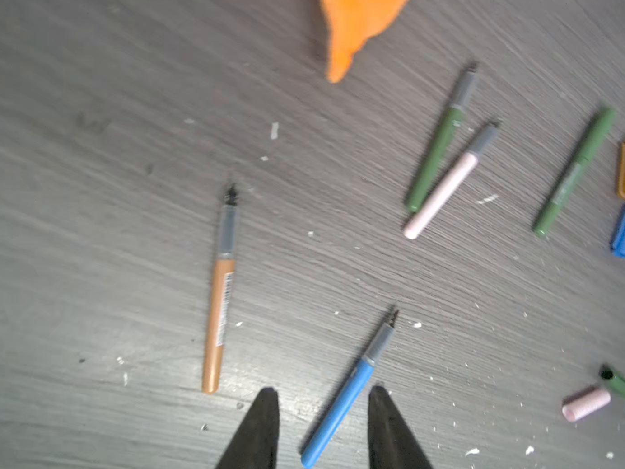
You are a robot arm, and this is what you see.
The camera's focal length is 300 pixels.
[request] Please identify which of pixel (137, 344) and the blue pen @ (344, 396) is nearest the camera.
A) pixel (137, 344)
B) the blue pen @ (344, 396)
[reply] A
[request] Tell me how far it is between the blue pen @ (344, 396) and pixel (50, 260).
A) 19.8 centimetres
B) 4.7 centimetres
C) 9.6 centimetres
[reply] A
[request] Depth estimate for pixel (370, 174), please.
A) 21.9 centimetres
B) 9.8 centimetres
C) 32.8 centimetres
D) 14.6 centimetres
[reply] A
[request] Pixel (50, 260) and pixel (406, 67): how much farther off is the second one?
A) 2.8 centimetres
B) 5.4 centimetres
C) 1.5 centimetres
[reply] B
[request] Could you estimate how far pixel (167, 6) is from the camera?
A) 17.2 centimetres
B) 33.7 centimetres
C) 65.7 centimetres
D) 128.4 centimetres
[reply] A
